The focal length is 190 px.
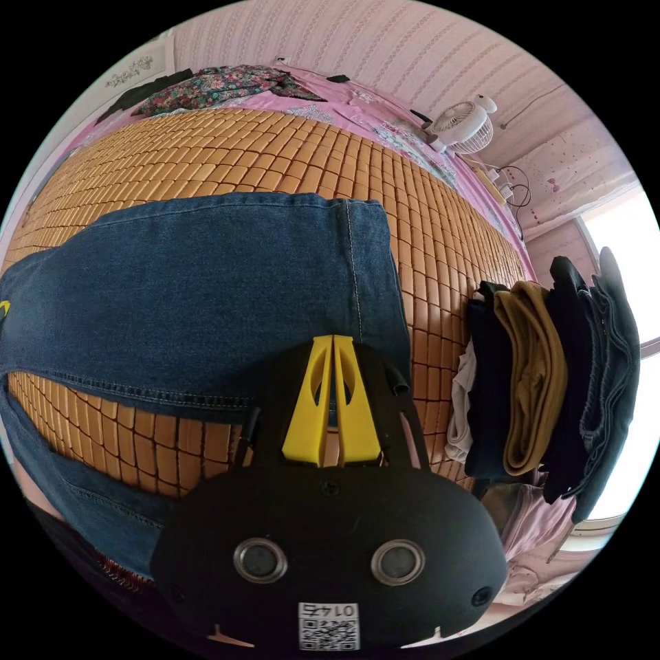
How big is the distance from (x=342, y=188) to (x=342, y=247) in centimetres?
11.7

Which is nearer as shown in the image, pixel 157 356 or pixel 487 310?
pixel 157 356

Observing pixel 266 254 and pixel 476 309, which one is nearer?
pixel 266 254

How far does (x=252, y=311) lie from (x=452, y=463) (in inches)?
11.68

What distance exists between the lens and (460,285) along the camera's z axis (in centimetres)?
25.2

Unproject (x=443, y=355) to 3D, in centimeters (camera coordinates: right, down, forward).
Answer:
(13.8, 2.4, 21.4)

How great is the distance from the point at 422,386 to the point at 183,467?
248 mm

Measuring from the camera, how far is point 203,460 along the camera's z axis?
0.390ft

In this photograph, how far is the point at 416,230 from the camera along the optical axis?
24.3 cm

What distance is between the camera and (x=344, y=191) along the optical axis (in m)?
0.216

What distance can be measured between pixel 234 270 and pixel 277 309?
51 millimetres

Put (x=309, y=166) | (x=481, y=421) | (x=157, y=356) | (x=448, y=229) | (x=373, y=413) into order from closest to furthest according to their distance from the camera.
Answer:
(x=373, y=413) < (x=157, y=356) < (x=481, y=421) < (x=309, y=166) < (x=448, y=229)

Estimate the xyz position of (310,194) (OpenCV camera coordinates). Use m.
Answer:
(-0.023, -0.160, 0.182)

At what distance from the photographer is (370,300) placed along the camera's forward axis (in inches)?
7.12

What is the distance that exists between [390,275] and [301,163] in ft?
0.679

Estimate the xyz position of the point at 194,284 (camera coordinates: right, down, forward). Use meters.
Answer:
(-0.113, -0.043, 0.133)

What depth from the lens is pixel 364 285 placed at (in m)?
0.181

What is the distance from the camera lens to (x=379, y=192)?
0.236m

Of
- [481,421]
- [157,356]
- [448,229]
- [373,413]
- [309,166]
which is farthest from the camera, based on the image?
[448,229]

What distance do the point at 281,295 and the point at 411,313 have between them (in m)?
0.144

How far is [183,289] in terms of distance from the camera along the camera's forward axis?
0.130 metres

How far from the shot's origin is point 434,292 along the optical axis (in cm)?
22.9

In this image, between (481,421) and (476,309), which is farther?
(476,309)
